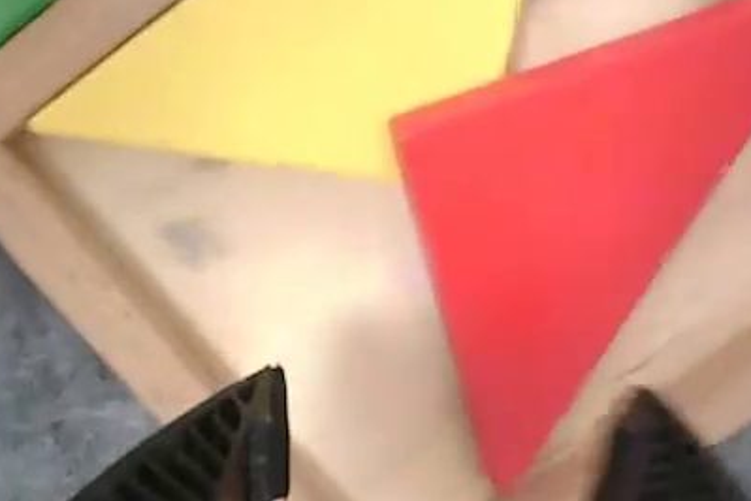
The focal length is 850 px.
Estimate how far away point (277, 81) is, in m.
0.127
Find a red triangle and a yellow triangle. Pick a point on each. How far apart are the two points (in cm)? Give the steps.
Red triangle: pixel (601, 189), depth ≈ 13.3 cm
Yellow triangle: pixel (337, 0), depth ≈ 12.5 cm
Offset across the image ≈ 4.9 cm
Depth offset = 13.3 - 12.5 = 0.8 cm
Total distance = √(offset across the image² + depth offset²) = √(4.9² + 0.8²) = 5.0 cm
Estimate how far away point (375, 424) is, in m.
0.150
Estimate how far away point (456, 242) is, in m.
0.134
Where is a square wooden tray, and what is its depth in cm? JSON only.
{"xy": [113, 292], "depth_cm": 13.3}
